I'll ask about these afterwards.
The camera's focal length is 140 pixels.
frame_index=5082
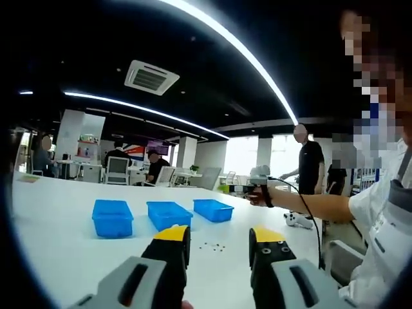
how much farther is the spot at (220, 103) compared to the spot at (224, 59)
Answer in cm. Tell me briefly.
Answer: The spot at (220, 103) is farther by 143 centimetres.
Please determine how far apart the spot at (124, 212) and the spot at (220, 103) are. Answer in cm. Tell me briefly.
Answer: 323 centimetres or so.
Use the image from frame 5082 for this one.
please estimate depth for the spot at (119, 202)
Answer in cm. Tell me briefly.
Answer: Around 39 centimetres.
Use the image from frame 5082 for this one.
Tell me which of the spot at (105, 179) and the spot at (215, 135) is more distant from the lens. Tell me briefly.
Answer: That would be the spot at (215, 135).
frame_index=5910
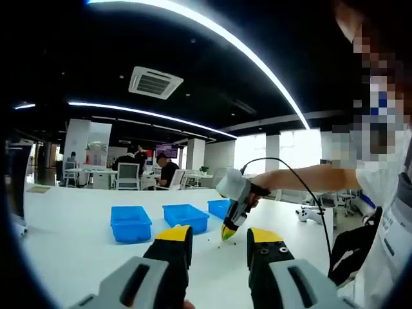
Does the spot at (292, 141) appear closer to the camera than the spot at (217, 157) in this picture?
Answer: Yes
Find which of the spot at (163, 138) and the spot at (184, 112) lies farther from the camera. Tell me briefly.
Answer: The spot at (163, 138).
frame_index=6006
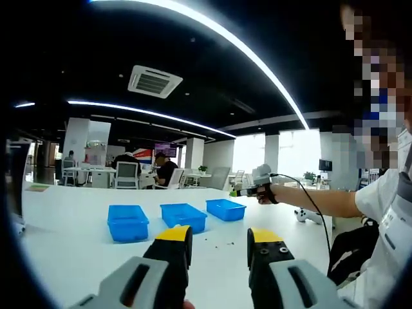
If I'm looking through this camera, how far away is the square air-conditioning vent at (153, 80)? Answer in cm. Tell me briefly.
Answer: It's 189 centimetres away.
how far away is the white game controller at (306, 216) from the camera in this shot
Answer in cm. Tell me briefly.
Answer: It's roughly 47 centimetres from the lens.
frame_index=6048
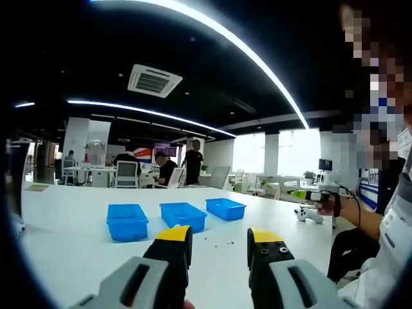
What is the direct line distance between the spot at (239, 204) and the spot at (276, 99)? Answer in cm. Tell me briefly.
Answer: I get 308 centimetres.
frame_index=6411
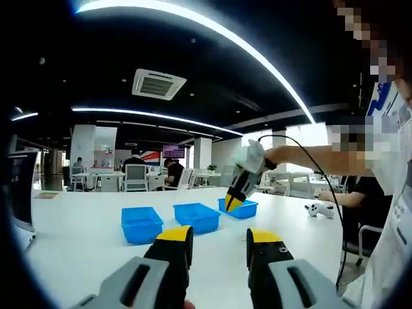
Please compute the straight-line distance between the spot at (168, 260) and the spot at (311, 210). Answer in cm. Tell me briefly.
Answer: Just about 64 centimetres.
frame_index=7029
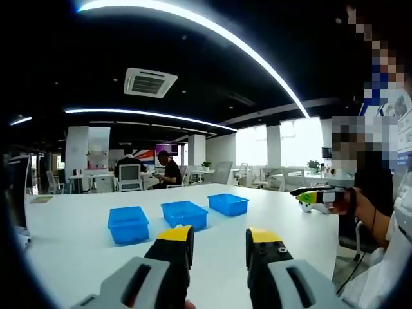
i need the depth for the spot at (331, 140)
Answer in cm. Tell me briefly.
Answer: Its depth is about 291 centimetres.
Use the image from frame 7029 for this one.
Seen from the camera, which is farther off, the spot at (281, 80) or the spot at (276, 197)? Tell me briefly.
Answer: Looks like the spot at (281, 80).
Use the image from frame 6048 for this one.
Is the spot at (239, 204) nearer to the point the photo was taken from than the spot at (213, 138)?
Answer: Yes
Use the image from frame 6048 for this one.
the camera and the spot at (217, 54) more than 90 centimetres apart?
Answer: Yes
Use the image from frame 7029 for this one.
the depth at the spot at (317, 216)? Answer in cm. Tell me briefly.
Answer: Somewhere near 41 centimetres.
